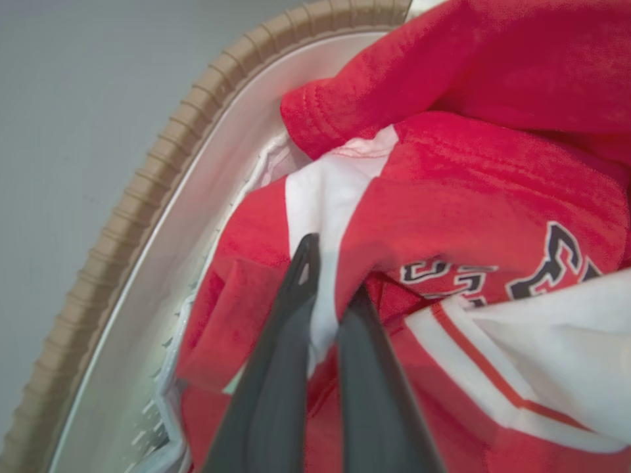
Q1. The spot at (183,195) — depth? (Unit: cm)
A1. 10.3 cm

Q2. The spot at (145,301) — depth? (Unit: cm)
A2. 10.3 cm

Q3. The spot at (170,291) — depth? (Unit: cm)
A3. 11.4 cm

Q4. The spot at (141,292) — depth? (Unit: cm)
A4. 9.9 cm

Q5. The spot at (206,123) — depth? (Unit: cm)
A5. 10.2 cm

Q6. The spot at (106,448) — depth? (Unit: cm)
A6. 10.1 cm

